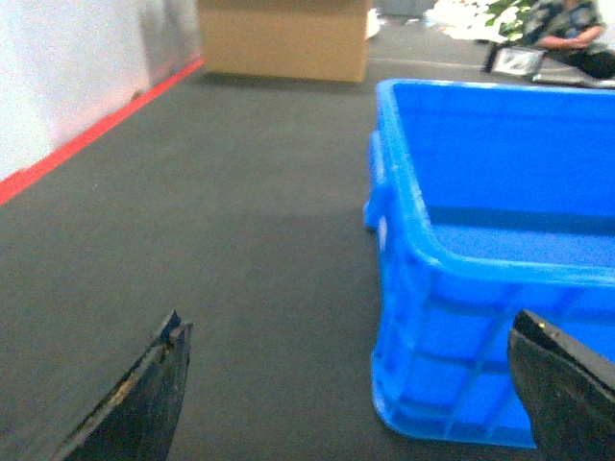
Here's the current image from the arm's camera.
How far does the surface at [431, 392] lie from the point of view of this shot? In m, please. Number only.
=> 0.256
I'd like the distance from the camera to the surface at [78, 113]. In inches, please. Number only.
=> 29.5
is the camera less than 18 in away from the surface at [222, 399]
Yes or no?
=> Yes.
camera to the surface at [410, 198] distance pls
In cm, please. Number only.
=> 23.4
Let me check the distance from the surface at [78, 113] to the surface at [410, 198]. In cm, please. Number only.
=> 76.3
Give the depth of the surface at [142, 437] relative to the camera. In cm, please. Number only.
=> 7.9
